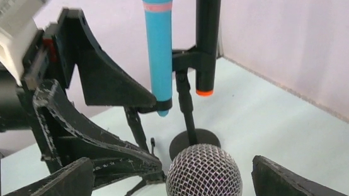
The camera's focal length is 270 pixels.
- end effector to the black microphone at pixel (x=208, y=30) axial: 29.2 centimeters
- the black microphone at pixel (x=208, y=30) lateral side: right
